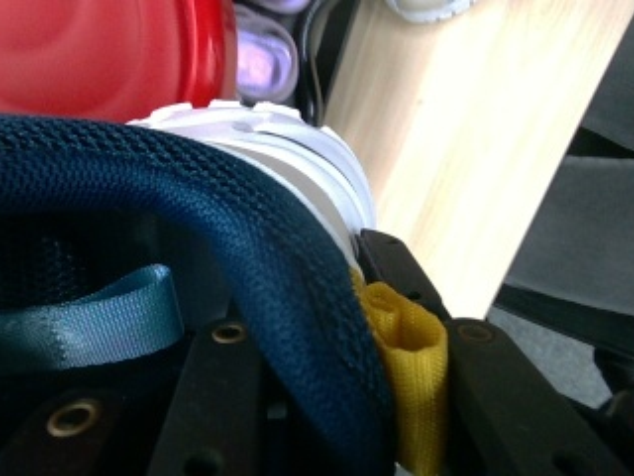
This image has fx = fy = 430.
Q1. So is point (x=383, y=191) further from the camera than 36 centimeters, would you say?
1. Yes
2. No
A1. 1

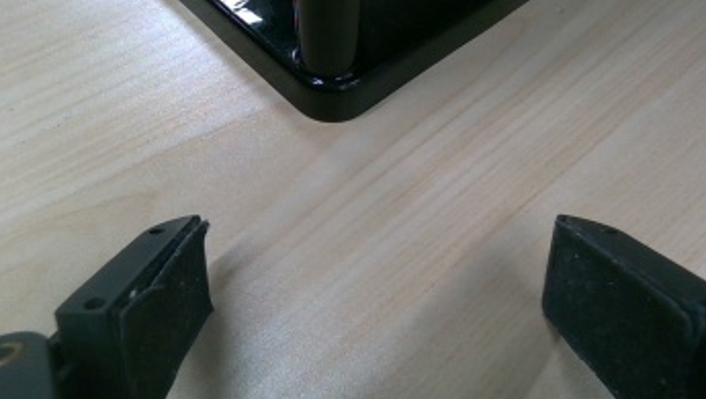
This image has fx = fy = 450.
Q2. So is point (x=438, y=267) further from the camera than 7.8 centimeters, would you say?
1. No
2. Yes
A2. 2

